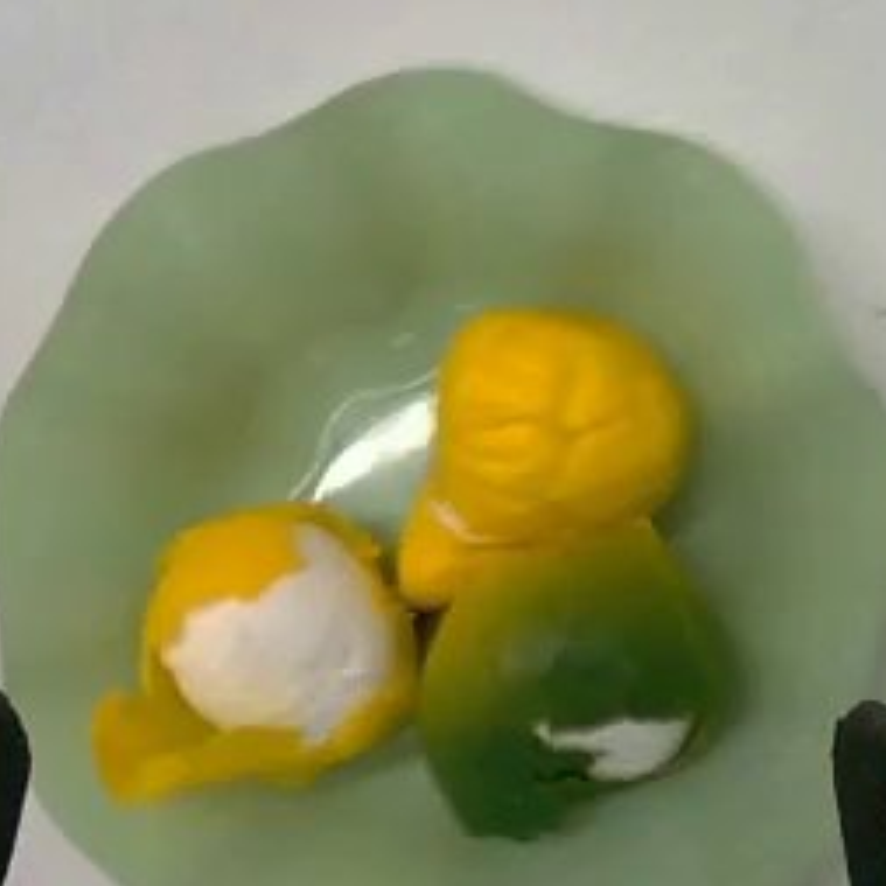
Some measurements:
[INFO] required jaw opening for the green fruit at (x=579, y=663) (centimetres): 7.4
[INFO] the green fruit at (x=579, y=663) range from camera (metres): 0.310
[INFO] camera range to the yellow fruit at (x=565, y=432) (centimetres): 32.0
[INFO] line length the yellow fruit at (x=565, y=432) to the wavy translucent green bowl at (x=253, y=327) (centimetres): 9.7
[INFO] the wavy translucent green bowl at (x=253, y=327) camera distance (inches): 14.3
